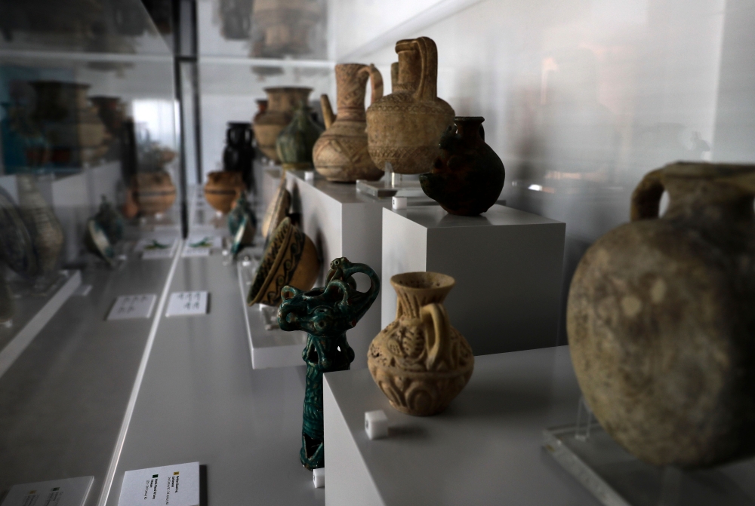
Query: What depth would a depth sensor at the camera report for the clay jug with narrow neck near (409, 112) (mm)? A rough figure will do.
Result: roughly 1284 millimeters
Query: How far off is the green glazed small vessel near (298, 141) from whoever took this picture (mm)? A rough figure will do.
Result: roughly 1957 millimeters
Query: What's the z-distance of the surface at (704, 309) from the camera (mm)? A rough figure will do.
Result: roughly 709 millimeters
